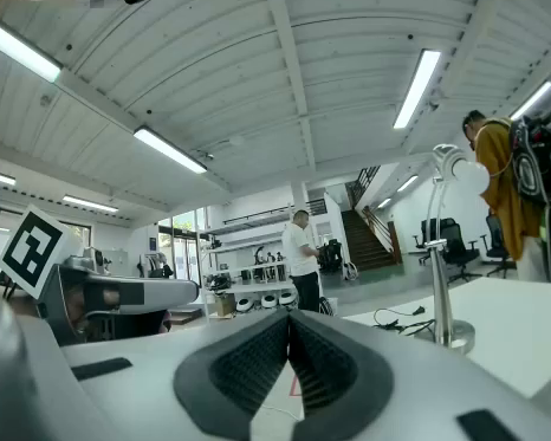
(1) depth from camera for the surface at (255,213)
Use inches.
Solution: 174 in from the camera.
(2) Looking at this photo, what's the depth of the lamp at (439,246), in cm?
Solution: It's 28 cm away.
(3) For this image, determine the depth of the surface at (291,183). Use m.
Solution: 3.53 m or so.
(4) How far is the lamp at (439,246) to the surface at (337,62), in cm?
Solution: Roughly 201 cm in a straight line.
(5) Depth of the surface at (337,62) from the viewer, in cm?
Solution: Its depth is about 138 cm.
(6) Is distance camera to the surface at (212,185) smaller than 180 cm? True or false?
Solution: false
